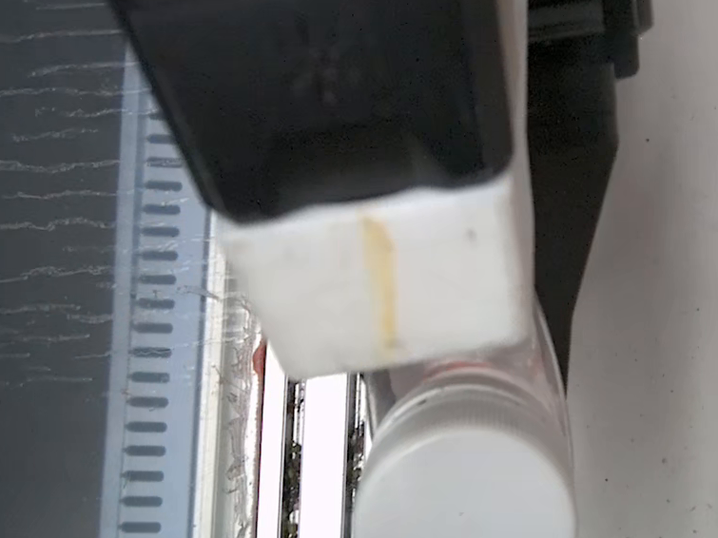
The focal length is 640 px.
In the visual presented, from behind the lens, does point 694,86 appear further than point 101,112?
No

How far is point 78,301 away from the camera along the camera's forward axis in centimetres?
34.6

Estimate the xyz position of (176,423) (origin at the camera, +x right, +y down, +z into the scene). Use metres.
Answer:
(-0.083, 0.070, 0.334)

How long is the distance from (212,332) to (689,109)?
26.9 centimetres

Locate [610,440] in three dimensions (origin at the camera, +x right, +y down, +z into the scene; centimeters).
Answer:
(12.7, 8.1, 30.3)

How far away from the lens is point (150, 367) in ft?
1.113

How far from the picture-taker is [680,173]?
31.6cm

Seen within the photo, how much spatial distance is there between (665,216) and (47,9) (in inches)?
12.71

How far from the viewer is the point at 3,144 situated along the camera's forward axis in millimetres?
361

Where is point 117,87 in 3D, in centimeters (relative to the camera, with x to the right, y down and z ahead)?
(-11.2, -8.1, 35.8)

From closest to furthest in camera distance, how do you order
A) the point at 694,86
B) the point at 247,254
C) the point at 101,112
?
the point at 247,254 < the point at 694,86 < the point at 101,112

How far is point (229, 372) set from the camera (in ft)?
1.095

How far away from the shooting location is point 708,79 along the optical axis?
32.1 centimetres

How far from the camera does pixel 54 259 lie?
350mm

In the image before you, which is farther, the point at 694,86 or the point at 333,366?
the point at 694,86

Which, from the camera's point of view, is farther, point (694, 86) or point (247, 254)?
point (694, 86)

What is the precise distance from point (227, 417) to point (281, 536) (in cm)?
6.0

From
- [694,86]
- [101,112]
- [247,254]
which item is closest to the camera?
[247,254]

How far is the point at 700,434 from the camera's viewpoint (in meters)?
0.296

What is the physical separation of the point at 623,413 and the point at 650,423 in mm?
15

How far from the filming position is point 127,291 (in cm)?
34.5

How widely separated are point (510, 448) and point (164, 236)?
0.271m

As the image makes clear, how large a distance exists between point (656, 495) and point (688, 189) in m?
0.152
